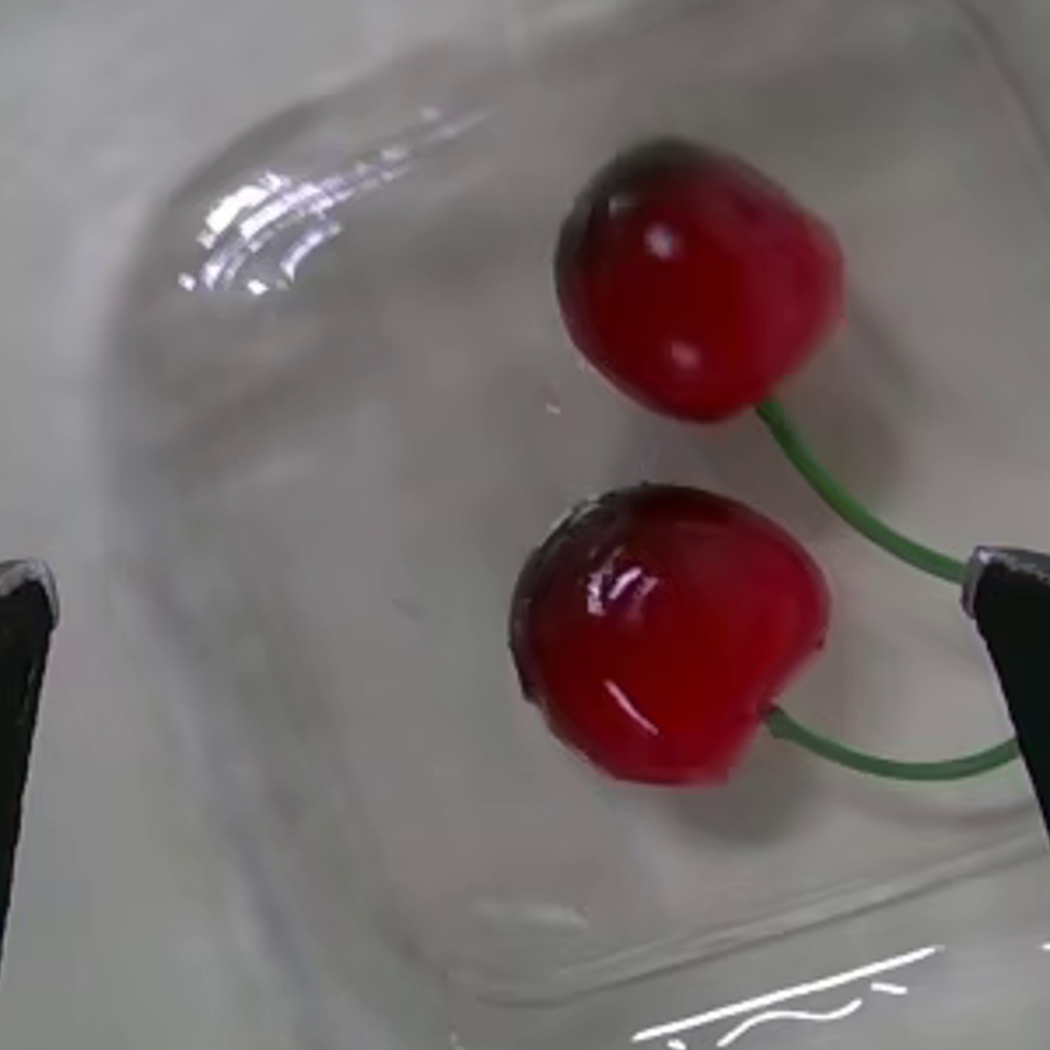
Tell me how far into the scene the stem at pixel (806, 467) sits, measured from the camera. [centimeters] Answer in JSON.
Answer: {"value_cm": 15.6}
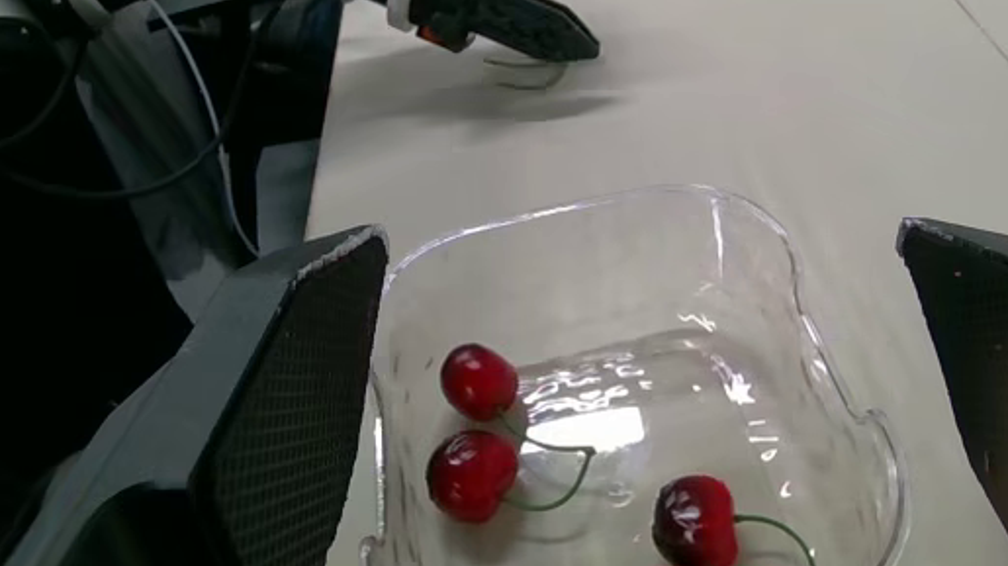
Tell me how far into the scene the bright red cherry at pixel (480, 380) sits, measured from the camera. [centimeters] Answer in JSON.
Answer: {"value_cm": 29.3}
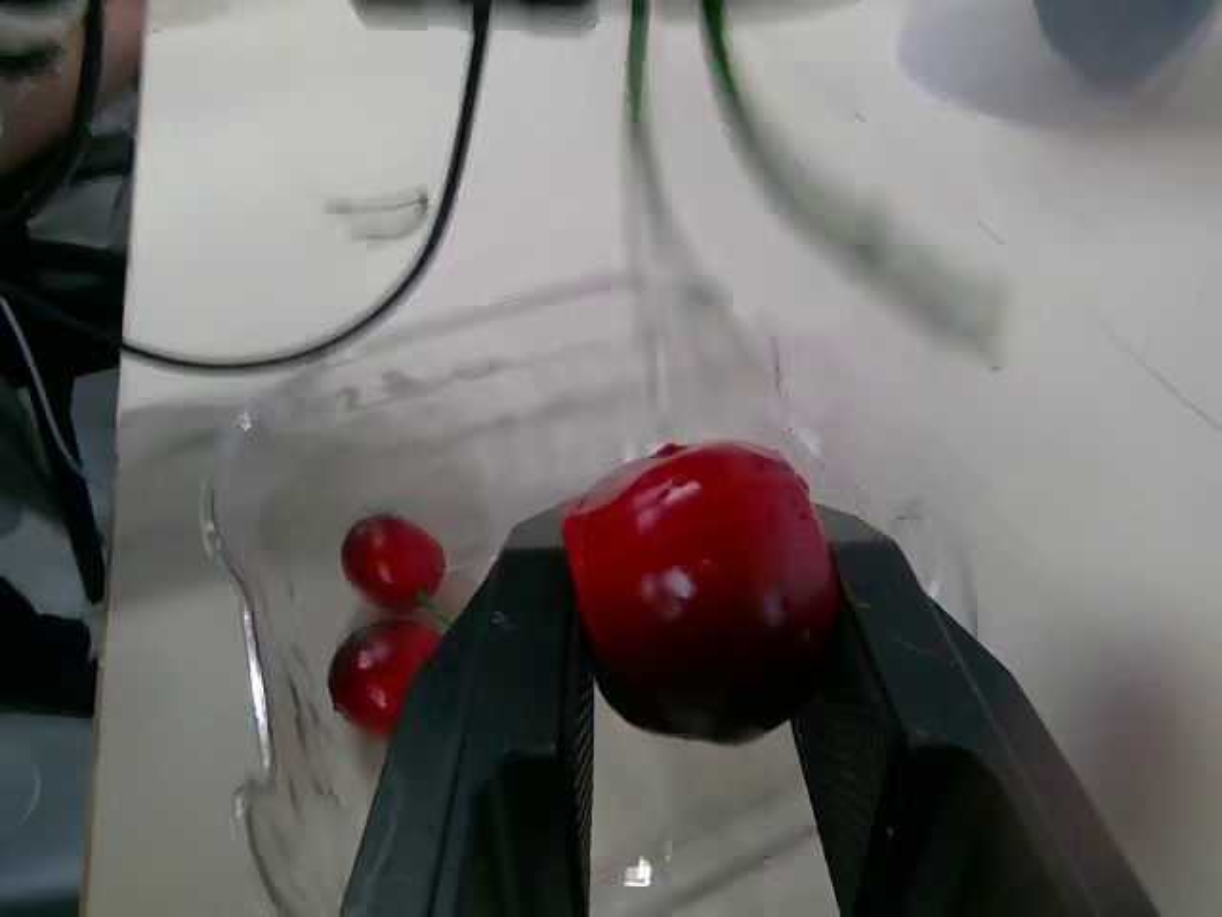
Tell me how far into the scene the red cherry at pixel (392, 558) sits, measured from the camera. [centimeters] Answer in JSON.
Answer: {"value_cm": 22.3}
